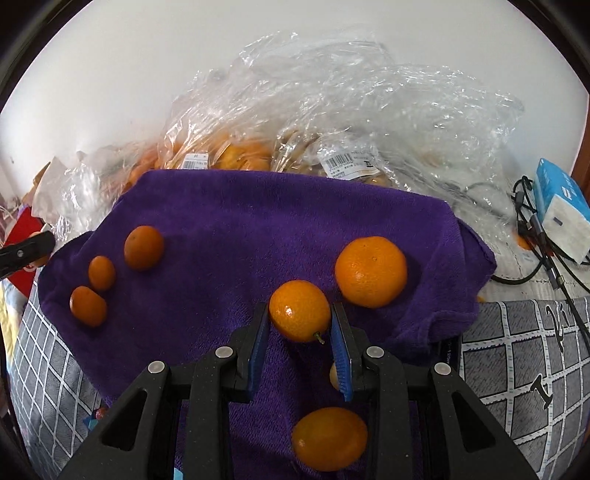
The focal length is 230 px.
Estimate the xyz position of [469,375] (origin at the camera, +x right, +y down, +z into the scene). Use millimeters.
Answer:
(105, 76, 94)

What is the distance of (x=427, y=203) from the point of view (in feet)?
0.459

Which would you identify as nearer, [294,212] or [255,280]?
[255,280]

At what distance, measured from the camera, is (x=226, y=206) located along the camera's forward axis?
205 mm

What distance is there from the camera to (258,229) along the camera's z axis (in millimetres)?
185

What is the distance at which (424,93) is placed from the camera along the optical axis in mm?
155

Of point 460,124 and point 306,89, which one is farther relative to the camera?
point 306,89

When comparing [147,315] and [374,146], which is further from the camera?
[374,146]

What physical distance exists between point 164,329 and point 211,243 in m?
0.081

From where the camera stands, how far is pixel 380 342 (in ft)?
0.377

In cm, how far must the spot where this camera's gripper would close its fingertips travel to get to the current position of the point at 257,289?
3.6

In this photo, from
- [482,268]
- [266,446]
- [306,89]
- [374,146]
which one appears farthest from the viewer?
[306,89]

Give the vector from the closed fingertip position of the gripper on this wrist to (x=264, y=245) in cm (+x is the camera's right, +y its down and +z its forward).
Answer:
(-2.7, -4.1, 4.4)

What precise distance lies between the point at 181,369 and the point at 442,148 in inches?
10.97

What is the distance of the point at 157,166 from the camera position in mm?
271

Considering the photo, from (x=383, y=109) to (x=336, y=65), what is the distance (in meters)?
0.081

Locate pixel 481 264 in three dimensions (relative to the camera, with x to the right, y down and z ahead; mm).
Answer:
(136, 9, 129)

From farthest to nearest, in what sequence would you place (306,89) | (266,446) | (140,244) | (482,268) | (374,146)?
(306,89) > (374,146) > (140,244) > (482,268) > (266,446)

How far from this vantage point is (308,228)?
0.579 ft

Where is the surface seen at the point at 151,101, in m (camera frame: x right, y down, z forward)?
(-0.262, -0.266, 0.272)

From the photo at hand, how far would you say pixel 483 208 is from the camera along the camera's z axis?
0.170 meters

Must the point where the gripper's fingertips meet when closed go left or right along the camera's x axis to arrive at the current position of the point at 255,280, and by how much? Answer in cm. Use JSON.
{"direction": "left", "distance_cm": 3.1}

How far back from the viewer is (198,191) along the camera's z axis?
0.209 meters

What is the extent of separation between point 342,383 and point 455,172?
0.233 m

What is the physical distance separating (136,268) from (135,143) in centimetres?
27.5

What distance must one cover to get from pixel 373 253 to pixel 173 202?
0.210 metres

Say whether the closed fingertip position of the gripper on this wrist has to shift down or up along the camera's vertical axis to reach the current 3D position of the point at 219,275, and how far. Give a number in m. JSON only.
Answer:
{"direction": "up", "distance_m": 0.019}
